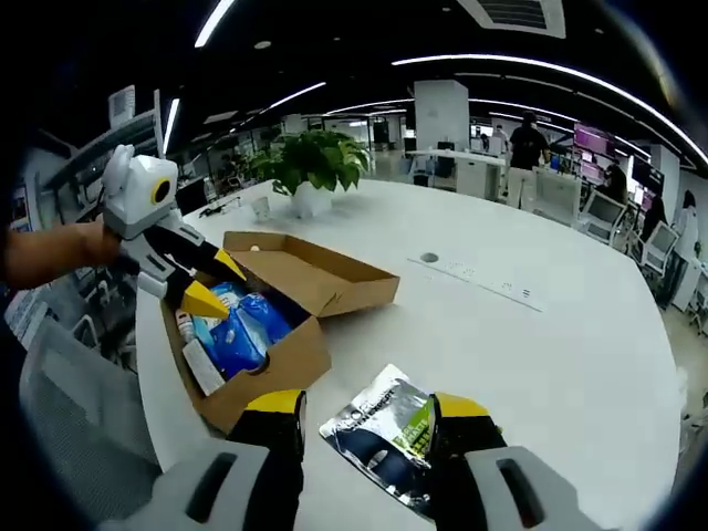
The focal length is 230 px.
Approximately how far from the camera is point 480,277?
0.409m

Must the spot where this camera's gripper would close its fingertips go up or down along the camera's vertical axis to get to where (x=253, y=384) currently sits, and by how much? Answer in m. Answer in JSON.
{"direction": "down", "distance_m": 0.038}

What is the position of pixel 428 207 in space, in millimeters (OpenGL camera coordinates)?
(220, 264, -753)

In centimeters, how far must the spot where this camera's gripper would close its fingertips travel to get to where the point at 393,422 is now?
12.3

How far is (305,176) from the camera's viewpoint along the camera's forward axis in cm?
60.9

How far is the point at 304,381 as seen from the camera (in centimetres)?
24.6

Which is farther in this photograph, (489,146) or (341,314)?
(489,146)

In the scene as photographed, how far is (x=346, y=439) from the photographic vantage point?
199 mm

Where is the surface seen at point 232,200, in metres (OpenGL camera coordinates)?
(-0.712, 0.452, -1.060)

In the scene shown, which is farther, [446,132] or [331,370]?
[446,132]

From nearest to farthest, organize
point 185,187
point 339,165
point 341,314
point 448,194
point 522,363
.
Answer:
1. point 522,363
2. point 341,314
3. point 339,165
4. point 448,194
5. point 185,187

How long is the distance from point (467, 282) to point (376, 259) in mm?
191

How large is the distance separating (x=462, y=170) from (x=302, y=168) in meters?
2.746

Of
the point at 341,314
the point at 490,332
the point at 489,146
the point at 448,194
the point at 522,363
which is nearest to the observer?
the point at 522,363

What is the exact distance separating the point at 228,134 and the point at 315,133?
21.034 feet

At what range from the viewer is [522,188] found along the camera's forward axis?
2005 mm

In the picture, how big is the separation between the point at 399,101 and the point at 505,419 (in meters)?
6.499

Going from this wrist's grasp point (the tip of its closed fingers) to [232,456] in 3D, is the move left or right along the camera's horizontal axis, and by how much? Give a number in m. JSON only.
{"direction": "left", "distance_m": 0.050}

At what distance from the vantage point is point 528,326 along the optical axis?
0.297 m

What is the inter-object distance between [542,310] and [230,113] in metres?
6.653

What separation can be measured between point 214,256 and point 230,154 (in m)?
6.769

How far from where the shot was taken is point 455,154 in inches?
110.76

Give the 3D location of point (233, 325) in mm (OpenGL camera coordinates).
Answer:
(-157, -50, -247)

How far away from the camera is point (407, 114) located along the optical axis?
468.3 centimetres

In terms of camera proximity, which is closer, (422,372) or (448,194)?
(422,372)

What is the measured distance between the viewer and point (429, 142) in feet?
15.031

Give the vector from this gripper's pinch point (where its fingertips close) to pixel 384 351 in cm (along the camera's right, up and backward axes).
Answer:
(1.4, -3.2, -16.8)
